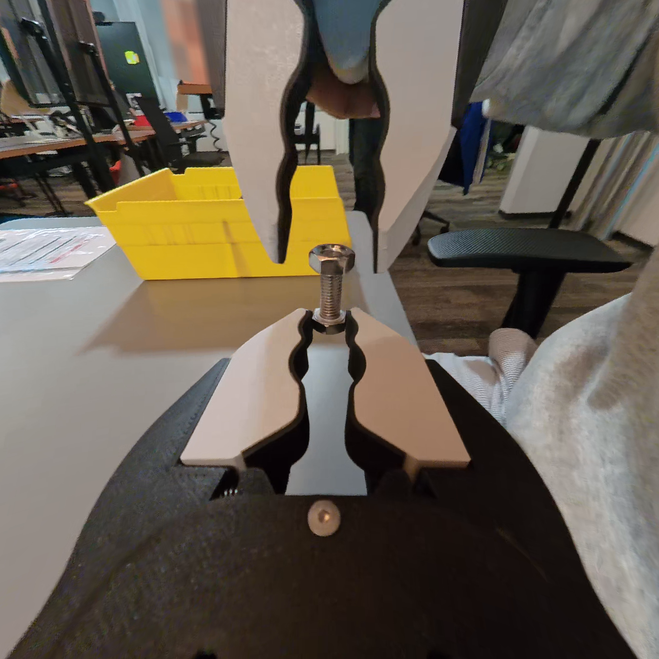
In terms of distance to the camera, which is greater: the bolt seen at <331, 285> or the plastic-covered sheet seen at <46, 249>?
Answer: the plastic-covered sheet
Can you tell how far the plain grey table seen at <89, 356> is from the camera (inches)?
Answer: roughly 10.4 inches
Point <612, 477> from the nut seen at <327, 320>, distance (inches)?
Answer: roughly 7.8 inches
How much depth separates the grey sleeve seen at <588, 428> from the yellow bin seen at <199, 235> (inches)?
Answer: roughly 5.4 inches
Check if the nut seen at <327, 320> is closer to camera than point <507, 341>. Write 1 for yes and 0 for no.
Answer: 1
